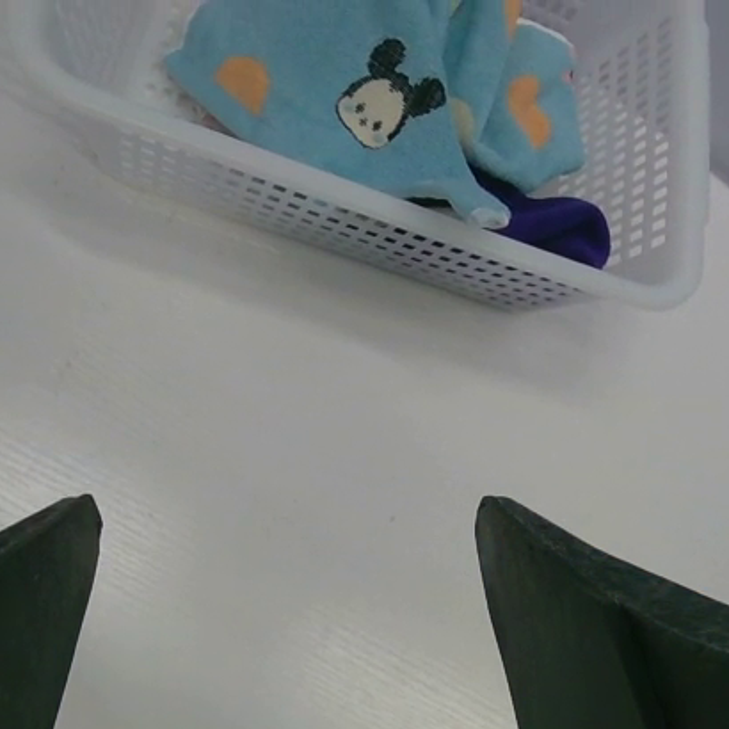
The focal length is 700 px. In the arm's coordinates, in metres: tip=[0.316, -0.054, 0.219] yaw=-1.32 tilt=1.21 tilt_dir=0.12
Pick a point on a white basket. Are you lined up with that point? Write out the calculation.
White basket: pixel (89, 52)
Where the gripper would land if it went straight down: (169, 593)
Error right in the picture: about -0.060 m
Error up in the picture: about 0.256 m
Picture right, in the arm's axes = (cos(yaw), sin(yaw)) = (cos(-1.32), sin(-1.32)) = (0.248, -0.969)
Picture up, in the arm's axes = (-sin(yaw), cos(yaw)) = (0.969, 0.248)
Move = error right * picture right + error up * picture up = -0.060 * (0.248, -0.969) + 0.256 * (0.969, 0.248) = (0.233, 0.122) m
New position = tip + move = (0.316, -0.054) + (0.233, 0.122) = (0.549, 0.068) m
Length of the move = sqrt(0.233^2 + 0.122^2) = 0.263 m
Lined up (within 0.02 m)? 0.263 >= 0.02, so no
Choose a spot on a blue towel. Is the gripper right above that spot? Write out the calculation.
Blue towel: pixel (335, 84)
Where the gripper would land if it went straight down: (169, 593)
Error right in the picture: about 0.065 m
Error up in the picture: about 0.260 m
Picture right, in the arm's axes = (cos(yaw), sin(yaw)) = (cos(-1.32), sin(-1.32)) = (0.248, -0.969)
Picture up, in the arm's axes = (-sin(yaw), cos(yaw)) = (0.969, 0.248)
Move = error right * picture right + error up * picture up = 0.065 * (0.248, -0.969) + 0.260 * (0.969, 0.248) = (0.268, 0.001) m
New position = tip + move = (0.316, -0.054) + (0.268, 0.001) = (0.584, -0.053) m
Length of the move = sqrt(0.268^2 + 0.001^2) = 0.268 m
Lined up (within 0.02 m)? 0.268 >= 0.02, so no
